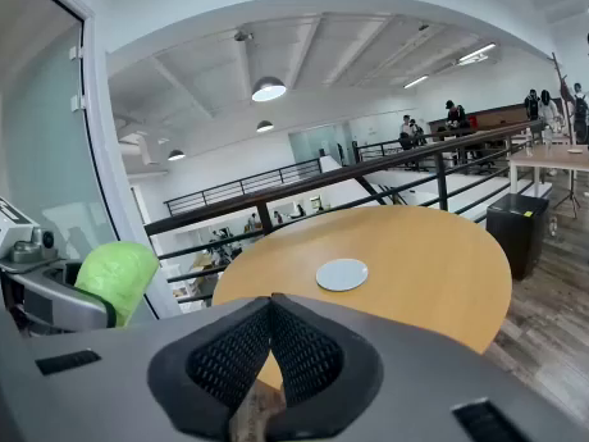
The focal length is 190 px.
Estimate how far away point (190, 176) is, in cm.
618.5
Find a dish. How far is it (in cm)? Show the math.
Position in the image: (343, 276)
Edge pixels: (316, 275), (368, 275)
Size in the image = 368 - 316 = 52 px
True size: about 15.1 cm
Depth = focal length * true size / size in the image = 190 * 15.1 / 52 = 55.2 cm
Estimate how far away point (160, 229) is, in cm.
111.1
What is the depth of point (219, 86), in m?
4.70
